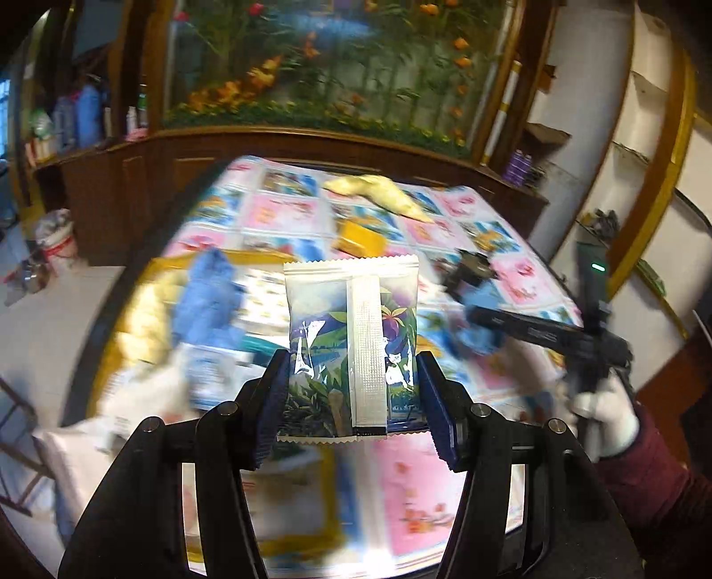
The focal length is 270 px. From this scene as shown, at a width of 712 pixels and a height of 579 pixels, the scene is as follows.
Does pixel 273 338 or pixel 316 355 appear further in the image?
pixel 273 338

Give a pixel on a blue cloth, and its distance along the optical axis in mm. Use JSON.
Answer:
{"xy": [208, 293], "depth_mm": 226}

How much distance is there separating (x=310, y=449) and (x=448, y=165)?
1524 millimetres

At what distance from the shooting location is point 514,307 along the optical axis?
0.404 m

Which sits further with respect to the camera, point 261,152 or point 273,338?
point 261,152

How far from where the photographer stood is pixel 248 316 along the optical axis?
25.3 cm

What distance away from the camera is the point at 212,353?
21.6 centimetres

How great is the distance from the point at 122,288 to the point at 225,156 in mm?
1117

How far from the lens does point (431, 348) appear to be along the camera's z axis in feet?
1.003

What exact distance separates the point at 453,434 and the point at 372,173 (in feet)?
4.662

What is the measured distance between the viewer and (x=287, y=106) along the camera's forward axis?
1.091 meters

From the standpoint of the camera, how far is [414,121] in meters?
1.247

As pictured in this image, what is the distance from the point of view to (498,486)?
4.4 cm

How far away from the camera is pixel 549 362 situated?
32.5cm

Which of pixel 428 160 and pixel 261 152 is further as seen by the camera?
pixel 428 160

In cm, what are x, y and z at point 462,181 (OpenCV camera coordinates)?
(64.1, -64.1, 142.2)

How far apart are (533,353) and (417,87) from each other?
4.572 feet

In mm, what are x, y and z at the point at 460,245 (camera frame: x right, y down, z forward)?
(215, -92, 516)
